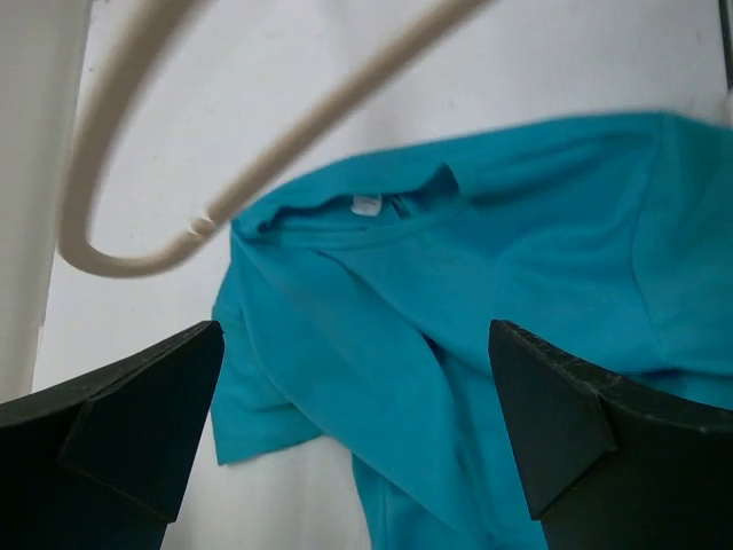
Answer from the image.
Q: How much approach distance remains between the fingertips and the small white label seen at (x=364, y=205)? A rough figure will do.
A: About 0.20 meters, forward only.
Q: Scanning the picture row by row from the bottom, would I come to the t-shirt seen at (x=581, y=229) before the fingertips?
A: Nope.
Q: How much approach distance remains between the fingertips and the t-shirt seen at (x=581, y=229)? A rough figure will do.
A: About 0.12 meters, forward only.
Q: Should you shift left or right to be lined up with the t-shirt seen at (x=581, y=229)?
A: right
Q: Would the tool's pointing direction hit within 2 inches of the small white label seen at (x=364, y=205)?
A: nope
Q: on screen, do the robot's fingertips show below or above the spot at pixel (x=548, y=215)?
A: The robot's fingertips appear below the spot at pixel (x=548, y=215) in the image.
